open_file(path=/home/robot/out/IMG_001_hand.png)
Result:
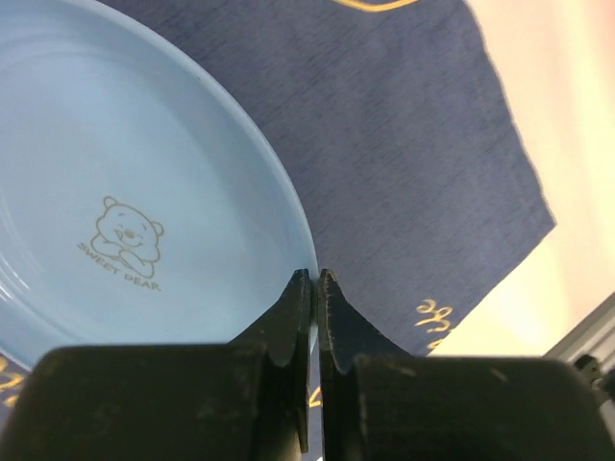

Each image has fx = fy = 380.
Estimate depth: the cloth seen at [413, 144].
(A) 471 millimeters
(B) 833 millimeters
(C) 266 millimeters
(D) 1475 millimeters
C
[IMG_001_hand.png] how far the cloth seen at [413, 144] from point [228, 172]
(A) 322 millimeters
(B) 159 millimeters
B
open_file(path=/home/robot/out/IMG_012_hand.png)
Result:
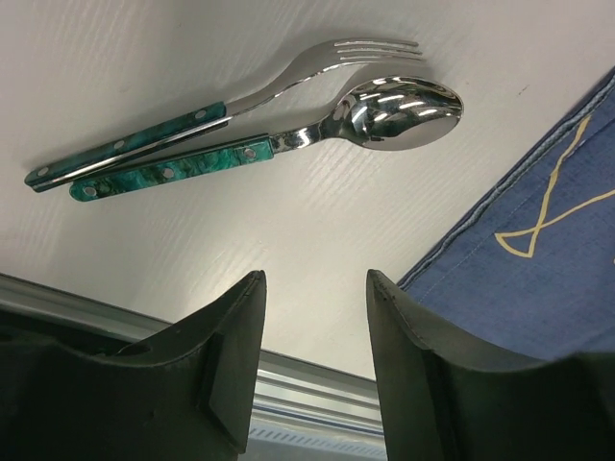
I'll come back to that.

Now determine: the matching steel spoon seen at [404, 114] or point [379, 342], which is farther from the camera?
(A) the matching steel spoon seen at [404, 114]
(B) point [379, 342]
A
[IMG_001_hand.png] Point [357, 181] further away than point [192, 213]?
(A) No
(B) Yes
B
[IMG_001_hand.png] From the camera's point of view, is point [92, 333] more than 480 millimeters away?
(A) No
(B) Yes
A
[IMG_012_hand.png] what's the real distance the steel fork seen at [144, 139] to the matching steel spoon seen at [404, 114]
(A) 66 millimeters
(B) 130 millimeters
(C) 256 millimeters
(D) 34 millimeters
B
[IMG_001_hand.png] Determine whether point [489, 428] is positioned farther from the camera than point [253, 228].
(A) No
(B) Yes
A
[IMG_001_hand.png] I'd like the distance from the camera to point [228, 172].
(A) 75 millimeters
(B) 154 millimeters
B
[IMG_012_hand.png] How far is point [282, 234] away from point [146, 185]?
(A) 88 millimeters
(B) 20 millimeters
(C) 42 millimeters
A
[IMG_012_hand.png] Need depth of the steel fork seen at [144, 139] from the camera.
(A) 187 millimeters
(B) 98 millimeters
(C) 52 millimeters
A
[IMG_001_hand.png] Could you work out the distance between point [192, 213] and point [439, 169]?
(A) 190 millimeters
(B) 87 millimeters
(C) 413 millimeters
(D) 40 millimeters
A
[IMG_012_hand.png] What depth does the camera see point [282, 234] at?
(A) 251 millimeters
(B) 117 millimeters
A
